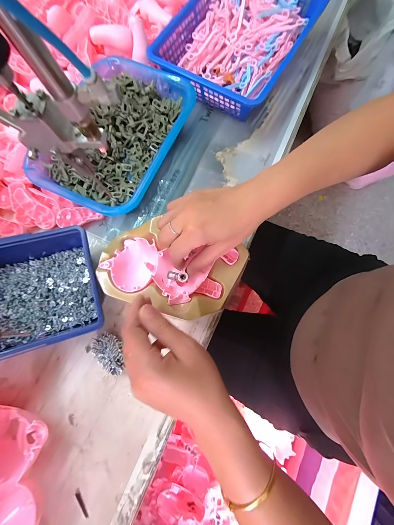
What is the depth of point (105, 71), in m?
0.320
